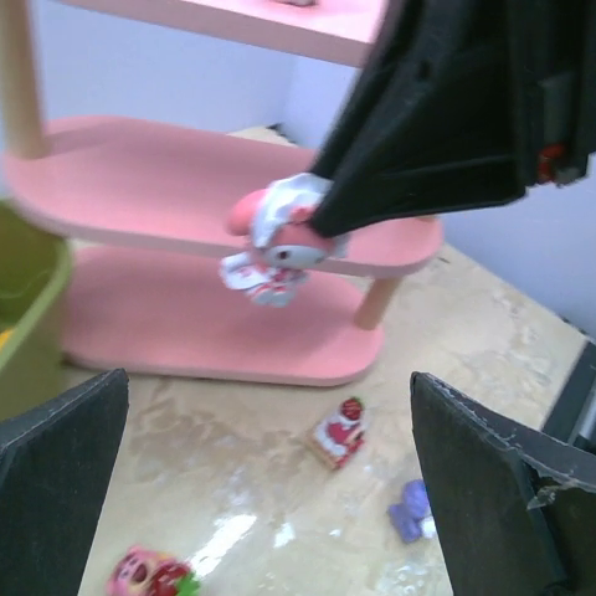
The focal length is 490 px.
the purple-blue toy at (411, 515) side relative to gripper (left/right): right
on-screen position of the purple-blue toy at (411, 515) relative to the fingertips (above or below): below
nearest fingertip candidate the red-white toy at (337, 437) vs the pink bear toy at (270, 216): pink bear toy
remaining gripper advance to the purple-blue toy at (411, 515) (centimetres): 6.2
